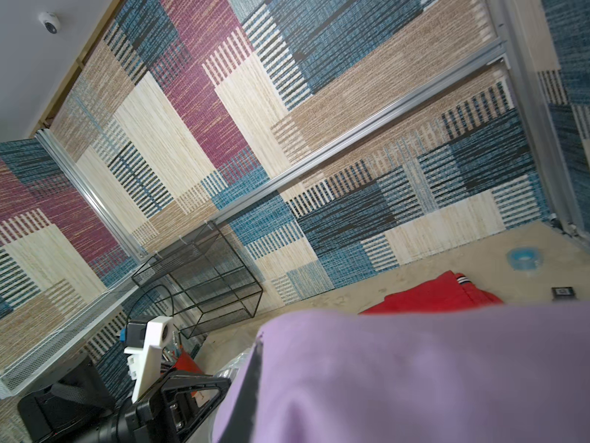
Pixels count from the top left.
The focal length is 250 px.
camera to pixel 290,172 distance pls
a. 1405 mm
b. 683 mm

b

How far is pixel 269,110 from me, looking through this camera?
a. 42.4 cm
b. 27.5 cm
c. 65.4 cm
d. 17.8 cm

c

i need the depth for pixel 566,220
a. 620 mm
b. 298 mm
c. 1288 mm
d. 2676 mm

a

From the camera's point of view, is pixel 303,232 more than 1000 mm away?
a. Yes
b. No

b

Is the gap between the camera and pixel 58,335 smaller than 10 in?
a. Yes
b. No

b

